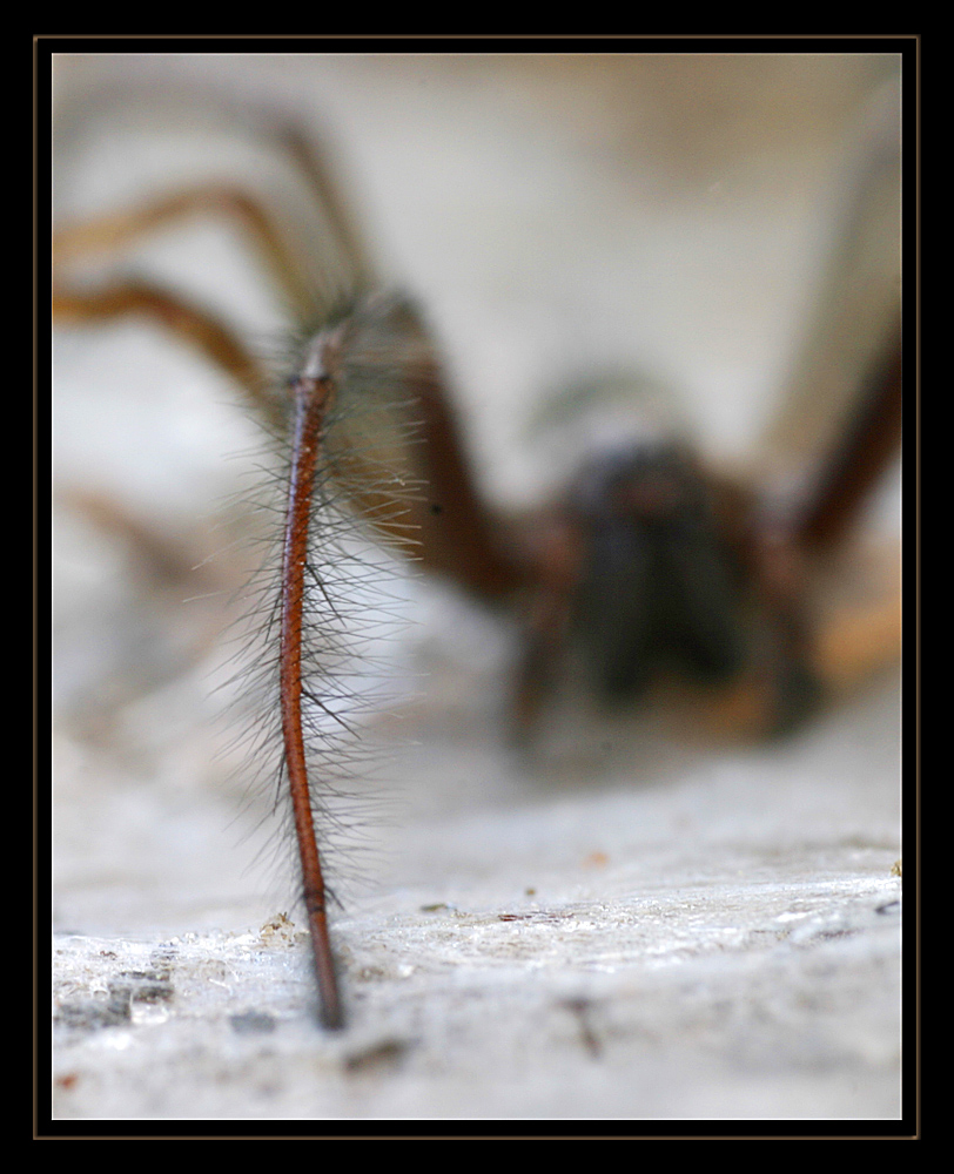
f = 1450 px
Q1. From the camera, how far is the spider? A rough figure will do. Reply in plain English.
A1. 4cm or so.

